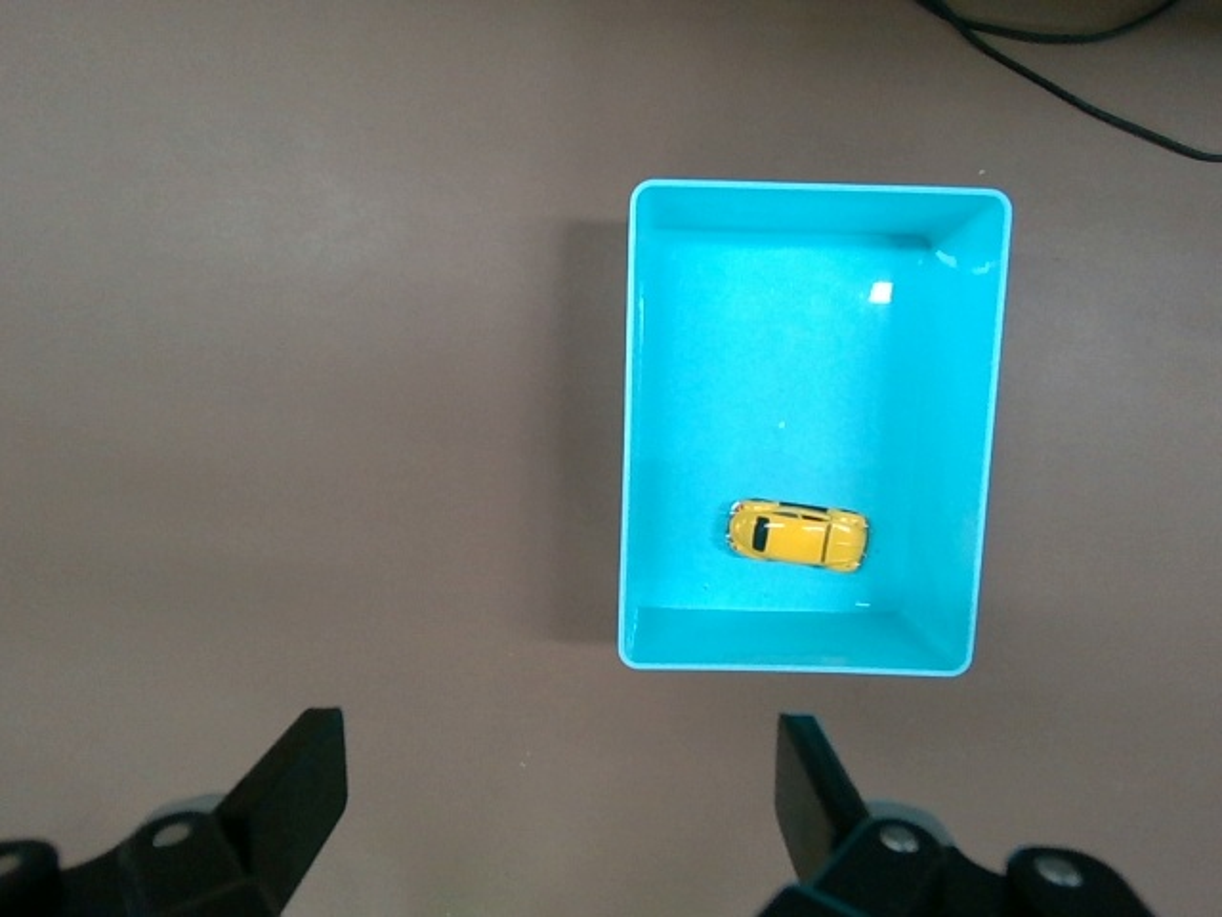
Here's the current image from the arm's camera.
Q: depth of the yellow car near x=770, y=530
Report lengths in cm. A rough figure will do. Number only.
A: 55
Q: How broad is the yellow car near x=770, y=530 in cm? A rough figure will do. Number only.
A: 4
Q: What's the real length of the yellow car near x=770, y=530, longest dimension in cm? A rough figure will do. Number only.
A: 10
